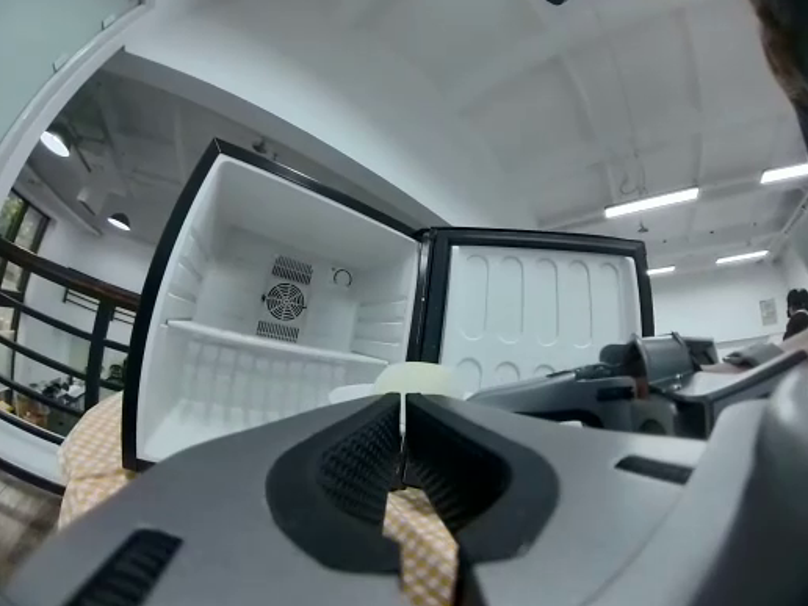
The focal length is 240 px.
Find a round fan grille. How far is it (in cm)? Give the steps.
Position in the image: (285, 299)
Edge pixels: (272, 314), (299, 288)
Size in the image = sqrt((299 - 272)^2 + (314 - 288)^2) = 37 px
Physical size ≈ 8.1 cm
Depth = focal length * physical size / size in the image = 240 * 8.1 / 37 = 52.5 cm
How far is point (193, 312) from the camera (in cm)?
35.8
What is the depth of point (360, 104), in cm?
158.9
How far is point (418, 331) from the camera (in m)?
0.39
